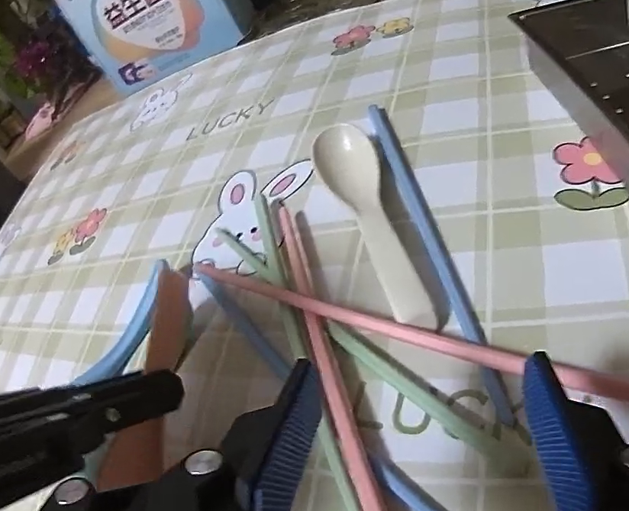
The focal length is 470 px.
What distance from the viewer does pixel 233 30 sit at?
2.007 feet

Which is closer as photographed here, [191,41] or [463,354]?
[463,354]

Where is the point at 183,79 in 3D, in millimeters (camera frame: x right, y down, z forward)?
(-172, -217, 551)

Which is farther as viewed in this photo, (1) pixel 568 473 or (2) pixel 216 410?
(2) pixel 216 410

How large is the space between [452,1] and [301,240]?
28.9 centimetres

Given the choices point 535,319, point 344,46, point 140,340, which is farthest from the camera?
point 344,46

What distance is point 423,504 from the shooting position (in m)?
0.146

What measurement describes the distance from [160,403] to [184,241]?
0.148 metres

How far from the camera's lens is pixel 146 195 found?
0.386m

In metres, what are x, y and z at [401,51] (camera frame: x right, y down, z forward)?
(0.064, -0.165, 0.353)

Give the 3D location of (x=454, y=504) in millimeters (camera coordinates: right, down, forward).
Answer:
(45, 87, 142)

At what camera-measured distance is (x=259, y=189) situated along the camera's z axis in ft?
1.014

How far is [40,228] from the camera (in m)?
0.484

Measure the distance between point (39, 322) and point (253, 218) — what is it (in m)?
0.225

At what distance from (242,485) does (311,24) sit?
1.647 ft

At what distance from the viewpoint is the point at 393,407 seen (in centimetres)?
17.6

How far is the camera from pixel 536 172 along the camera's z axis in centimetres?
21.5

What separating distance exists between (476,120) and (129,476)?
26.2 centimetres

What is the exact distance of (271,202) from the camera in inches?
11.56

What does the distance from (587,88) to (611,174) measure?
0.045 m

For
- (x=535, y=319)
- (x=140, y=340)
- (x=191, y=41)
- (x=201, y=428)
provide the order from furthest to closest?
(x=191, y=41) > (x=140, y=340) > (x=201, y=428) > (x=535, y=319)

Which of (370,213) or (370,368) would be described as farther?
(370,213)

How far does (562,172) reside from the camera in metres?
0.207
